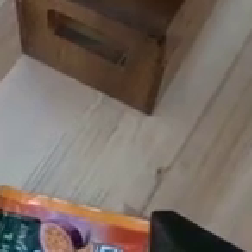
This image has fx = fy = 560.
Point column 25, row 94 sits 11.5 inches from the camera.
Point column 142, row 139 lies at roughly 11.4 inches from the camera.
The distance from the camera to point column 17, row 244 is 10.0 inches.
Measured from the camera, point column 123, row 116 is 11.5 inches away.
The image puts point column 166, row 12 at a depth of 12.2 inches.
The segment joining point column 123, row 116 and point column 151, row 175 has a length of 1.3 inches.
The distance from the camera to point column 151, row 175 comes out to 11.1 inches.
